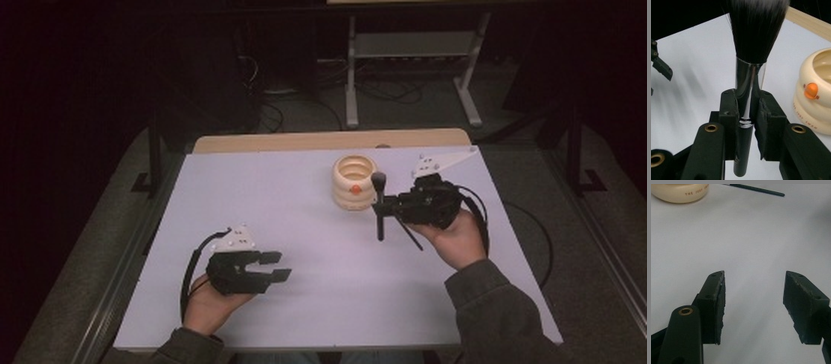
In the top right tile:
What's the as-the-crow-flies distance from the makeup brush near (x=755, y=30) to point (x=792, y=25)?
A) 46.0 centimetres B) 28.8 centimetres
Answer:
A
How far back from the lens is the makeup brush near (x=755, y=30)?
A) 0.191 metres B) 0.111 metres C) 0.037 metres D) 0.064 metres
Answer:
D
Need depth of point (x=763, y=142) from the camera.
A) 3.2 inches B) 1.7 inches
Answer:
A
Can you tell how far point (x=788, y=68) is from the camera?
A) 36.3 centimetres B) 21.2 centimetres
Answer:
A
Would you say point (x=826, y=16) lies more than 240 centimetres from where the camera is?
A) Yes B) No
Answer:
B
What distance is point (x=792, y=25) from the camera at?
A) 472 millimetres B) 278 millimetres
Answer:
A
